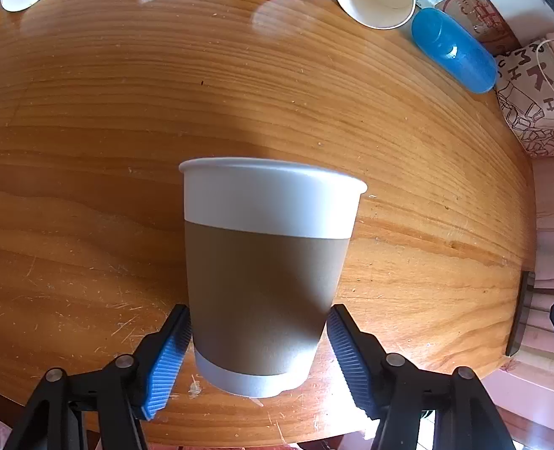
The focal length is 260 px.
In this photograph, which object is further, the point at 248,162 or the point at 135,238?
the point at 135,238

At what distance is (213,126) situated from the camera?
131 mm

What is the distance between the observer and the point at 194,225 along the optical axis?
84mm

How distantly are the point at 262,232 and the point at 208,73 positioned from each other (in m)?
0.113

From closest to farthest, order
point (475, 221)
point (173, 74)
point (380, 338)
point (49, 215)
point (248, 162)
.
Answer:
point (248, 162) → point (49, 215) → point (173, 74) → point (380, 338) → point (475, 221)

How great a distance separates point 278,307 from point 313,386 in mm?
105

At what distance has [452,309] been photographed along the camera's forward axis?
197 millimetres

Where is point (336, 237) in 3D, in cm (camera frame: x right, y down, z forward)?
(2.0, 0.4, 8.5)

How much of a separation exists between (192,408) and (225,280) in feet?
0.340

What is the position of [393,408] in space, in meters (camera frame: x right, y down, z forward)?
(0.032, 0.047, 0.050)

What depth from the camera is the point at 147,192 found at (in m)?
0.119

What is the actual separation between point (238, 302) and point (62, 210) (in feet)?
0.355

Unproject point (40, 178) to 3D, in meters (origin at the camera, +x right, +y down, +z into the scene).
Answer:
(-0.129, -0.029, 0.097)

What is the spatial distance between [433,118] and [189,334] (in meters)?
0.257

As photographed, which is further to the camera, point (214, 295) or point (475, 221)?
point (475, 221)

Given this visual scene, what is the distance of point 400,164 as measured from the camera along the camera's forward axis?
6.88 inches

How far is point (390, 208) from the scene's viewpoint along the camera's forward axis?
0.554 feet

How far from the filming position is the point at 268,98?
14.3cm

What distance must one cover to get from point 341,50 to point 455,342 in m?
0.289

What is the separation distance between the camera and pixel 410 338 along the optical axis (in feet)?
0.574

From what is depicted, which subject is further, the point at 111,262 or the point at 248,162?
the point at 111,262

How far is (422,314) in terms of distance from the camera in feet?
0.591

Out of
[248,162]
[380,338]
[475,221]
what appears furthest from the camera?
[475,221]
